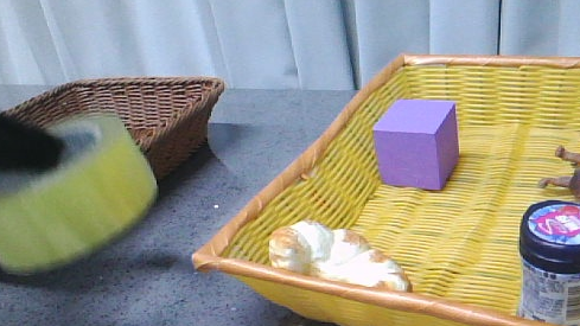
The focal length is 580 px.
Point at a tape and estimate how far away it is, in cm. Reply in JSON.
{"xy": [43, 221], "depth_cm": 34.5}
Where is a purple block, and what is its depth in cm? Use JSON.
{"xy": [416, 132], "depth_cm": 50.3}
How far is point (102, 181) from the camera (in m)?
0.36
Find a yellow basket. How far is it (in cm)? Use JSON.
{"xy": [522, 108], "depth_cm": 61.1}
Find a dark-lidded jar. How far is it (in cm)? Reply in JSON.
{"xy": [565, 238], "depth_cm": 31.8}
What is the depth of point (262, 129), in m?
0.73
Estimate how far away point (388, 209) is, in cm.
52.1
